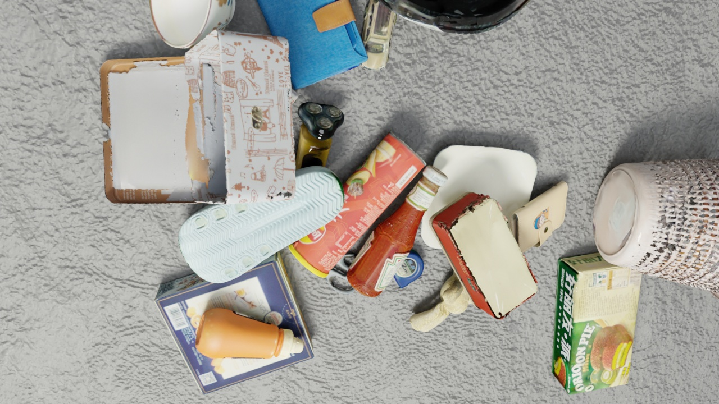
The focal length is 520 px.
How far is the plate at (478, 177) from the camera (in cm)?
76.7
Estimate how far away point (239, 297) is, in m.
0.746
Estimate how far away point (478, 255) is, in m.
0.681
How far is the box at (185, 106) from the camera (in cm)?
59.6
